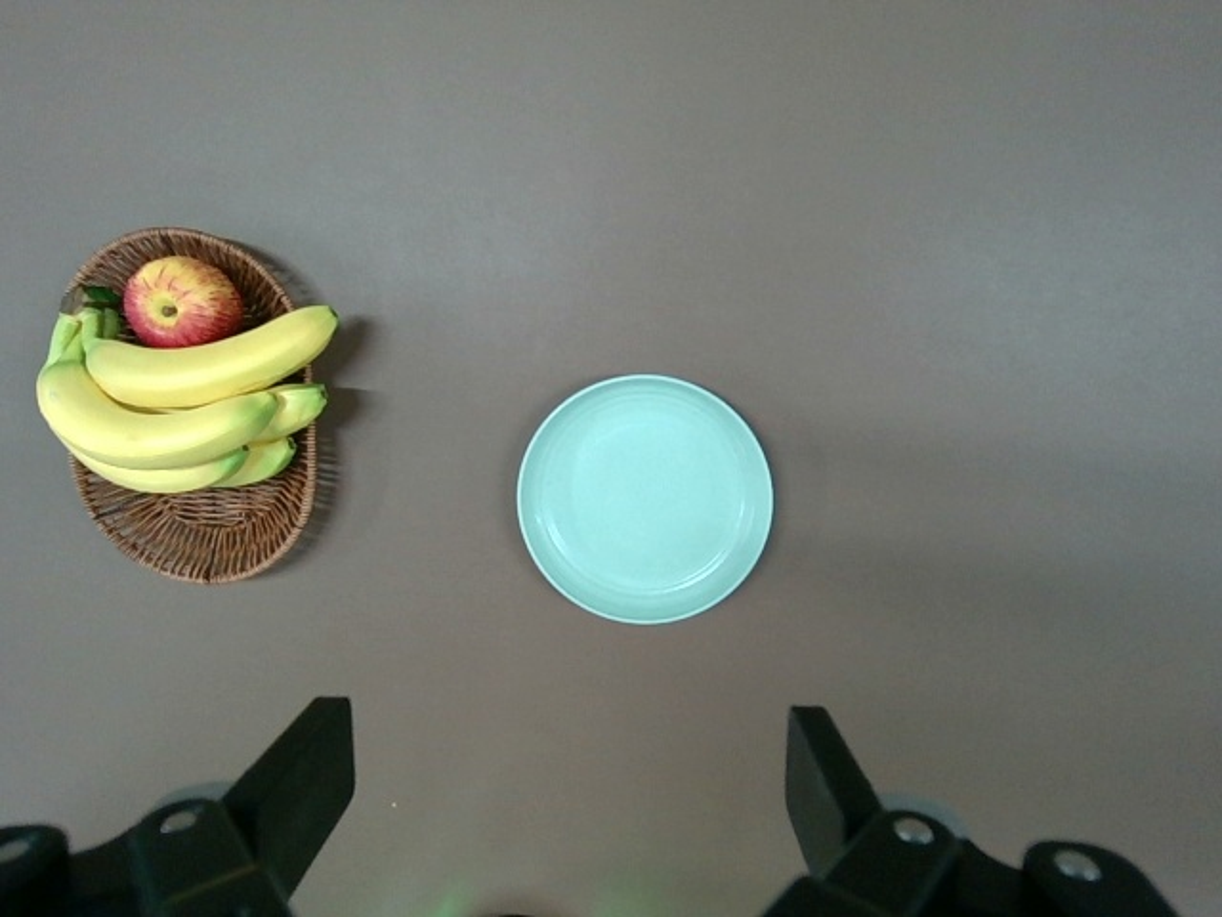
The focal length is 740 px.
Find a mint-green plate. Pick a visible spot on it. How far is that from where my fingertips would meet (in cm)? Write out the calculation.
Where the fingertips would meet: at (570, 746), depth ≈ 16.4 cm
Mint-green plate: at (642, 482), depth ≈ 59.5 cm
Forward = object depth - fingertip depth = 59.5 - 16.4 = 43.1 cm
Right of the fingertips ≈ 3.1 cm
Down from the fingertips ≈ -5.0 cm
Total distance = √(forward² + right² + down²) = √(43.1² + 3.1² + (-5.0)²) = 43.5 cm
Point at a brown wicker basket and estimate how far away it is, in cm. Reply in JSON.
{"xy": [218, 533], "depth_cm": 61.9}
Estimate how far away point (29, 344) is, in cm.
60.6
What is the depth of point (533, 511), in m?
0.591
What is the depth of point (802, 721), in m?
0.142
